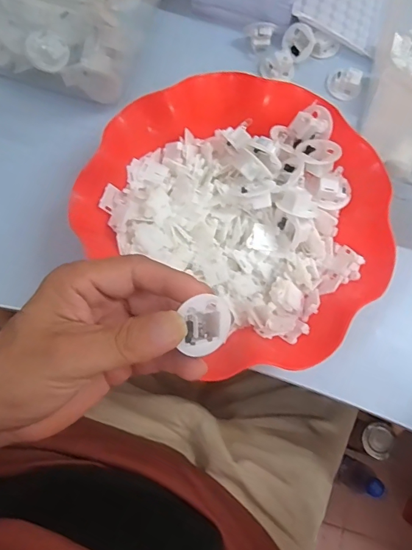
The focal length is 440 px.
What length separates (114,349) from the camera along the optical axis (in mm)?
213

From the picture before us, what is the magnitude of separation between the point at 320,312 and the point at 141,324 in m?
0.15

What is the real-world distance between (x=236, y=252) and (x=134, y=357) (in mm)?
147

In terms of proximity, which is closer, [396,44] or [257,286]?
[257,286]

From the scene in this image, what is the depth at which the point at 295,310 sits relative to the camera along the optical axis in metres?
0.32

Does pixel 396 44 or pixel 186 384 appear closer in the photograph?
pixel 396 44

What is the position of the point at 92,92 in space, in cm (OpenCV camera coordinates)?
(-10.0, -16.0, 39.0)

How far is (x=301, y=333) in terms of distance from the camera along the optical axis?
0.31 meters

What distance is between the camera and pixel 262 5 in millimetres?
412

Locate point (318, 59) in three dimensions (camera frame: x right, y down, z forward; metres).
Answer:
(0.109, -0.208, 0.427)

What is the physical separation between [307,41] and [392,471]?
0.93m

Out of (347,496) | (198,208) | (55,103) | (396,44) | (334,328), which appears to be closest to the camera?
(334,328)

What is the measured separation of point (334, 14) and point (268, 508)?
46.7 centimetres

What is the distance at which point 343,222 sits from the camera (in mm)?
349

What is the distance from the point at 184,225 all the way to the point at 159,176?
0.04 meters

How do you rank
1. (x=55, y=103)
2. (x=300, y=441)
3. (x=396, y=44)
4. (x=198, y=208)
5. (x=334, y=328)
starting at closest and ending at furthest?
(x=334, y=328) < (x=198, y=208) < (x=396, y=44) < (x=300, y=441) < (x=55, y=103)

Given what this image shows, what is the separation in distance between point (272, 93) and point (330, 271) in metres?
0.15

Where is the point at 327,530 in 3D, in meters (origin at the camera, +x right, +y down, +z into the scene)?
(0.275, 0.577, 1.000)

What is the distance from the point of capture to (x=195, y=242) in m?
0.34

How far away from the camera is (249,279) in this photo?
13.41 inches

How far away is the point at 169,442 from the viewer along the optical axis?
17.27 inches

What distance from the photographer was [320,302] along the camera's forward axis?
1.044ft

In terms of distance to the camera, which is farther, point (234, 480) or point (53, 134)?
point (53, 134)
